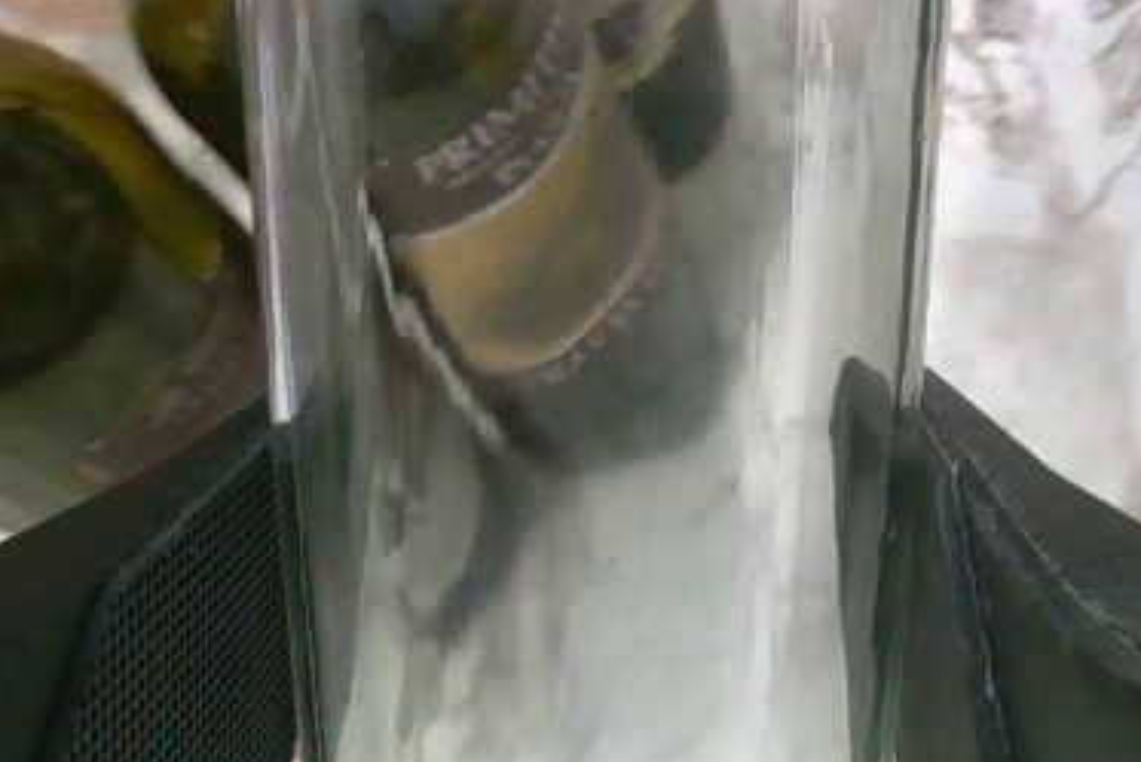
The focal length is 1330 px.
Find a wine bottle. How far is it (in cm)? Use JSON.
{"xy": [518, 197], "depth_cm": 10.0}
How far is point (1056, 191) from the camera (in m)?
0.380
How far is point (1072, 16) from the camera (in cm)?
40.7
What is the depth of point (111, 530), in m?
0.096
